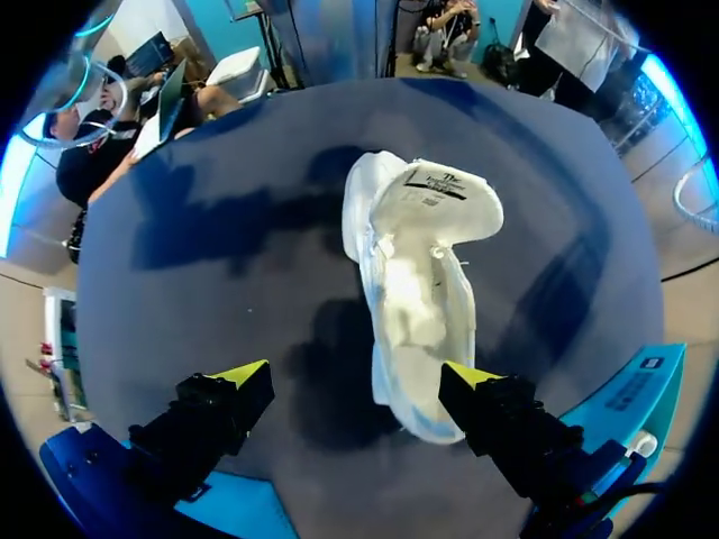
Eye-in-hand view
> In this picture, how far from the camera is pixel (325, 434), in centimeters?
about 23.1cm
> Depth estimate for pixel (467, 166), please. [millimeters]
about 289mm
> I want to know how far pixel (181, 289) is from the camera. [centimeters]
about 27.8cm
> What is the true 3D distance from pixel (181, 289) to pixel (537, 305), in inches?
about 19.4in
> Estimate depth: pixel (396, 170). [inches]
about 8.8in
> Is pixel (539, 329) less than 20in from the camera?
yes
